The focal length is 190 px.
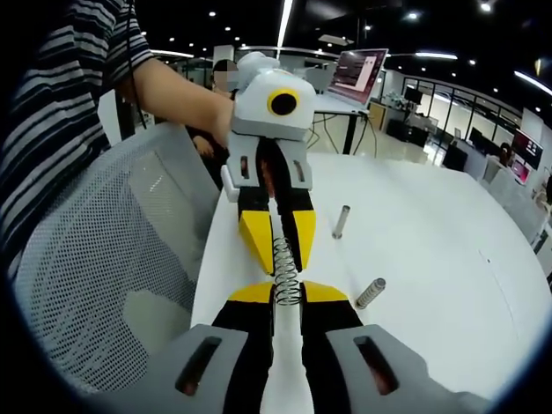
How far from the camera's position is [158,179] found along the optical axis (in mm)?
226

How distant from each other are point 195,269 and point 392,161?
0.68 metres

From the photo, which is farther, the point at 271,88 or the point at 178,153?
the point at 178,153

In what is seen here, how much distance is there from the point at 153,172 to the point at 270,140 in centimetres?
17.4

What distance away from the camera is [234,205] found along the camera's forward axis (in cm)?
34.0

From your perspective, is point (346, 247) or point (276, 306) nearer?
point (276, 306)

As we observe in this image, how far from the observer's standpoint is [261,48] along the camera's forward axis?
3788 mm

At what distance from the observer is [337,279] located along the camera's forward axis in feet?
0.73

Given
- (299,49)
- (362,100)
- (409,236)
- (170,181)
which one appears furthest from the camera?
(299,49)

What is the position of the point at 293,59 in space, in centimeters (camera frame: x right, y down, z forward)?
(45.4, -409.5, 397.3)

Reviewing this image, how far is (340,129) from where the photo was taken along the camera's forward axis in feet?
10.51

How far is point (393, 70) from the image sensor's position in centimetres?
358.9

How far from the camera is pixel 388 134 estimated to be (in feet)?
12.19

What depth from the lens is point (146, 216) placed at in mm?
198

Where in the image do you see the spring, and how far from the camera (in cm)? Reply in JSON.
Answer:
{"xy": [284, 268], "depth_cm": 12.6}

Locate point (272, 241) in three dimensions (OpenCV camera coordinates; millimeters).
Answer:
(-3, 26, 136)

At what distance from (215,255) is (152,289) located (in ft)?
0.34

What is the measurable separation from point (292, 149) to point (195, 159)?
0.22m
